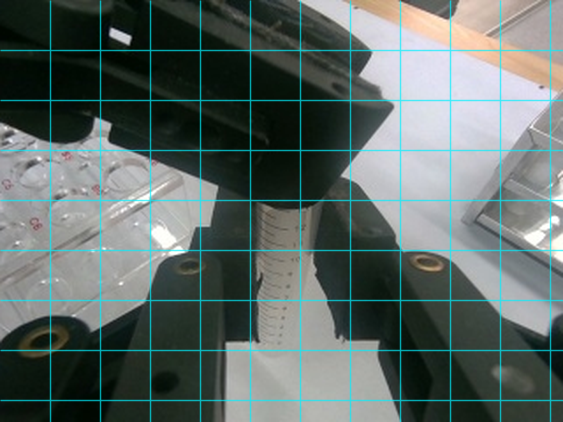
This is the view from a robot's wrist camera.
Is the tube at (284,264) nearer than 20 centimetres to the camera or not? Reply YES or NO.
YES.
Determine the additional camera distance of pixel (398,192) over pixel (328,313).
About 5.7 centimetres.
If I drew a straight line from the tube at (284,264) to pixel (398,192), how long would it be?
About 17.3 centimetres.
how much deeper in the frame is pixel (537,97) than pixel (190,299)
About 27.2 centimetres.
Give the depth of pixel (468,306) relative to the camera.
About 6.3 centimetres.
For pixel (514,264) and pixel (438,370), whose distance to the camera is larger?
Pixel (514,264).
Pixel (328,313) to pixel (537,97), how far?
About 28.0 centimetres.
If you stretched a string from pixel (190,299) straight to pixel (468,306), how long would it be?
About 4.5 centimetres.
